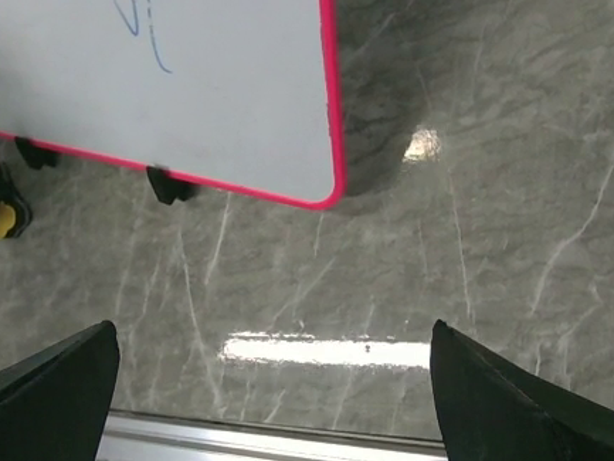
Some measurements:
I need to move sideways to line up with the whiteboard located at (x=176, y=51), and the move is 6.2 cm to the left.
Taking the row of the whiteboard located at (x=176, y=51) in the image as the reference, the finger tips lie below it.
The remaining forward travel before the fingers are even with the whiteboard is 21.7 cm.
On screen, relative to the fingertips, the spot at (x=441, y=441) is lower.
